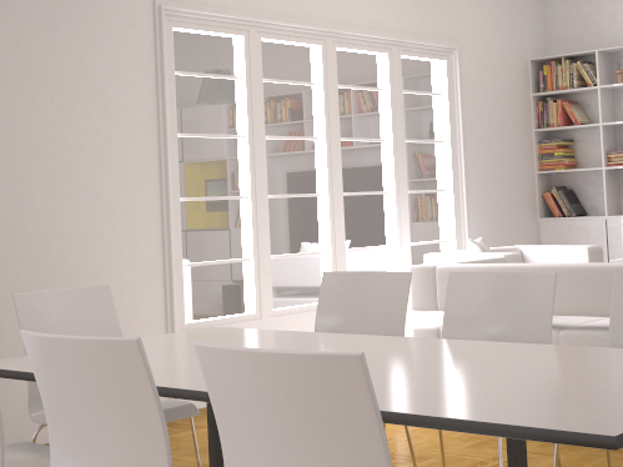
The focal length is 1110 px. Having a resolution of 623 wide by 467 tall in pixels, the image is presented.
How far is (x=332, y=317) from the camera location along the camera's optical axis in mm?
4802

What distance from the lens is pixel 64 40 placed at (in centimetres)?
619

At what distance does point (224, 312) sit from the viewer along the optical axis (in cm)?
718

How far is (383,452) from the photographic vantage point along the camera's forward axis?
2.21 metres

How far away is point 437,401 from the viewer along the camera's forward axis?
2.76 metres

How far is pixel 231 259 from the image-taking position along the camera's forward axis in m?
7.25

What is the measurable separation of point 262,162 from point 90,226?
59.4 inches

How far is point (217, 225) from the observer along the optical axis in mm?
7154

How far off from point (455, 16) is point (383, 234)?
2074 mm

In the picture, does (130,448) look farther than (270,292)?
No

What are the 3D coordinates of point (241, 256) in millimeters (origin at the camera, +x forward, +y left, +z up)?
(7312, 461, -150)

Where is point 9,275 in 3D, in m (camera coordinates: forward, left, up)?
(5.91, 1.61, -0.22)

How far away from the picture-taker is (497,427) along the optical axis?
2457mm

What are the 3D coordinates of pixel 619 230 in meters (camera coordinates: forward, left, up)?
(9.65, -2.66, 0.03)

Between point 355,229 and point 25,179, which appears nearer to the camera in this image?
point 25,179

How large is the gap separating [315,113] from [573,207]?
320 centimetres

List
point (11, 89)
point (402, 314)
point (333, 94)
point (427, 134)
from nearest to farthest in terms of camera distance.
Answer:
point (402, 314) → point (11, 89) → point (333, 94) → point (427, 134)

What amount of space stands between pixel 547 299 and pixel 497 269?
6.23 feet

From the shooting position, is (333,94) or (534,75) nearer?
(333,94)

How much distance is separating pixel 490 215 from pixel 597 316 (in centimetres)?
390

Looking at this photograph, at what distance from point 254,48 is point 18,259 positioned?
2310 mm

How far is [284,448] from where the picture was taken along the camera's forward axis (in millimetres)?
2355

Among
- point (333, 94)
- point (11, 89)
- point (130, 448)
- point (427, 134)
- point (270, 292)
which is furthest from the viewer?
point (427, 134)
